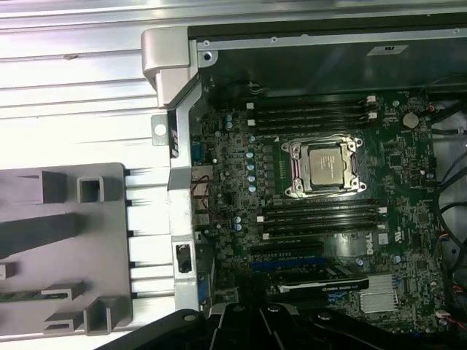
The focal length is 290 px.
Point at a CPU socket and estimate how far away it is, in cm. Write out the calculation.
Position in the image: (322, 160)
Edges: (321, 137), (326, 195)
Span in pixels = sqrt((326 - 321)**2 + (195 - 137)**2) = 58 px
Real span ~ 7.3 cm
Distance = focal length * real span / span in pixels = 290 * 7.3 / 58 = 36.5 cm
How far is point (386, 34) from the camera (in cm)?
21.5
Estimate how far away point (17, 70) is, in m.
0.377
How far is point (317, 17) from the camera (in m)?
0.380
